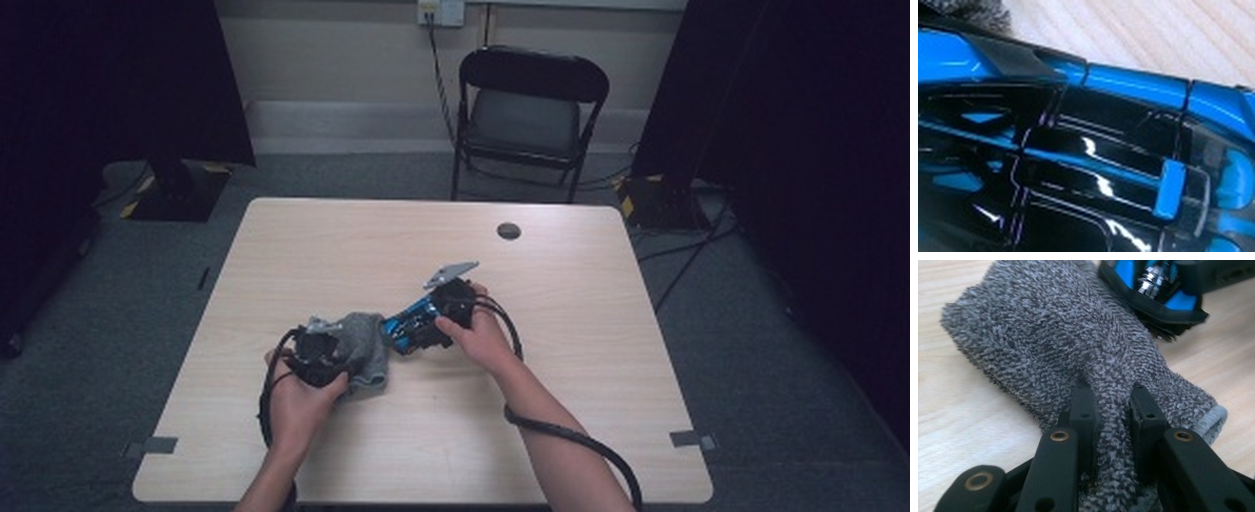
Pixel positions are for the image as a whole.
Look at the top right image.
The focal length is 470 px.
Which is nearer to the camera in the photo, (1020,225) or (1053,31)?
(1020,225)

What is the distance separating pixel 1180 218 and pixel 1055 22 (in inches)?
3.37

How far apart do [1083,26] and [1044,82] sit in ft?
0.17

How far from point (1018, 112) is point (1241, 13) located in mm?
87

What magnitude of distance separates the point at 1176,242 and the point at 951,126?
2.02 inches

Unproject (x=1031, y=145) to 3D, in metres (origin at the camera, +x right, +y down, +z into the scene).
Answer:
(-0.011, 0.004, 0.093)

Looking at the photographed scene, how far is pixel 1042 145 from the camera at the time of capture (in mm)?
92

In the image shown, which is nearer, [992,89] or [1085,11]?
[992,89]

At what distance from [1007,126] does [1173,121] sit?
0.112 feet

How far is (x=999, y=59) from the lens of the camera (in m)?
0.11

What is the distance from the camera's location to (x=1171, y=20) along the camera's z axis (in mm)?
148

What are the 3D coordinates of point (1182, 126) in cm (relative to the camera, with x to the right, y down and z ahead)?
(2.0, 0.0, 9.7)

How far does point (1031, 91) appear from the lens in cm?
10.1

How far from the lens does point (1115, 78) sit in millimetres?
111

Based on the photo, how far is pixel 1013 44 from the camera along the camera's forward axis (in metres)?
0.11

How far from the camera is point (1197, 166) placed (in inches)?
3.65

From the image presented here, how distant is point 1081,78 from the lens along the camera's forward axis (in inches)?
4.30

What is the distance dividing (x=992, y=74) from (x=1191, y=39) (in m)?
0.07

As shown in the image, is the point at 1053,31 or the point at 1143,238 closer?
the point at 1143,238

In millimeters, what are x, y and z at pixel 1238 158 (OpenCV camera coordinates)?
(32, 7, 100)

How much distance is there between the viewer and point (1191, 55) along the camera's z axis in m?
0.14
